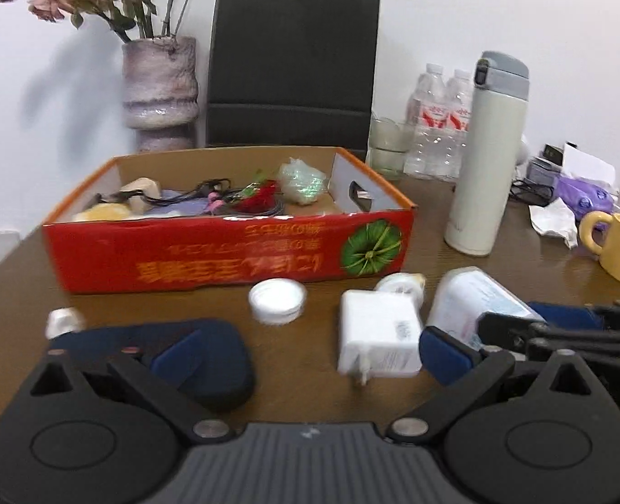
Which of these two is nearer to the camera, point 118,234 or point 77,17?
point 118,234

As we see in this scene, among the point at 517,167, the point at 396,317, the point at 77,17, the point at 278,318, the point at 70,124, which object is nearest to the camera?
the point at 396,317

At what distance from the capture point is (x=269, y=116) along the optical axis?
0.485m

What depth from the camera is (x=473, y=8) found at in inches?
19.16

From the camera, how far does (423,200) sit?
1.684ft

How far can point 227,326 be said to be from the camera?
0.215m

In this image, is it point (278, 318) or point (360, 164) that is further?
point (360, 164)

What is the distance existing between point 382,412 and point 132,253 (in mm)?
216

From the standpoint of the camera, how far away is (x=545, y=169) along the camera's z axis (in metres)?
0.610

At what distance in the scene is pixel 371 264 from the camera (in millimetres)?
303

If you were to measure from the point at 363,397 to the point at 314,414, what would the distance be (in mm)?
34

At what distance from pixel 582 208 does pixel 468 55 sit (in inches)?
14.72

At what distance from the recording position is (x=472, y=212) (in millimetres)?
346

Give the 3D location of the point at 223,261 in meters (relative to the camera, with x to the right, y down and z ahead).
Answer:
(-0.069, 0.008, 0.267)

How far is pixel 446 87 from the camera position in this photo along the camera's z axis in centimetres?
55.4

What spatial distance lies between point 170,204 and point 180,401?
15.18 inches

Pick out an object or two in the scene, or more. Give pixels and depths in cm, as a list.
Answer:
- wooden tabletop (546,278): 33.4 cm

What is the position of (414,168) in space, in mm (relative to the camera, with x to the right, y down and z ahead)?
(198, -159, 612)
